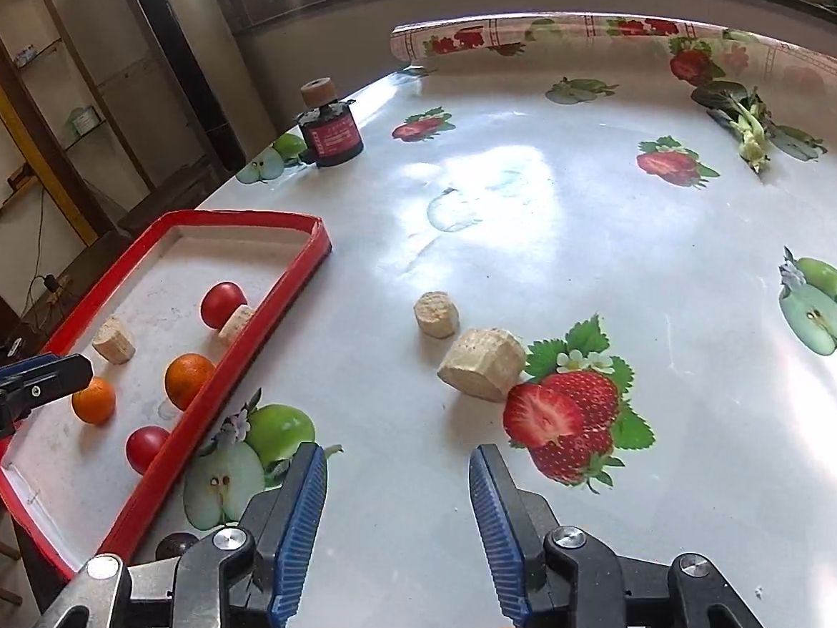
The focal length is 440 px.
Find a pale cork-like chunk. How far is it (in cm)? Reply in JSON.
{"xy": [484, 363], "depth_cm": 19.6}
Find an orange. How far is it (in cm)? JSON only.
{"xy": [190, 370], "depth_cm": 24.0}
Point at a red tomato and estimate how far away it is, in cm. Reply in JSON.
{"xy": [226, 296], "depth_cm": 28.8}
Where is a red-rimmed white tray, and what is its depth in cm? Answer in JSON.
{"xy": [63, 476], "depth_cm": 24.5}
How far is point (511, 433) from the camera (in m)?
0.203
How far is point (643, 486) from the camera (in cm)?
16.6
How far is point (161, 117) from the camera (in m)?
1.715
